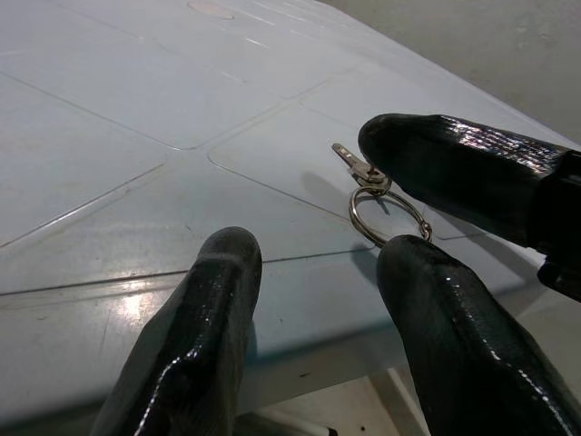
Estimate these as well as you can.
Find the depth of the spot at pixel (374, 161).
153 mm.
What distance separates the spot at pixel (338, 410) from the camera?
867 mm.
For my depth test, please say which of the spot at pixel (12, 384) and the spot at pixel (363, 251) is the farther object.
The spot at pixel (363, 251).
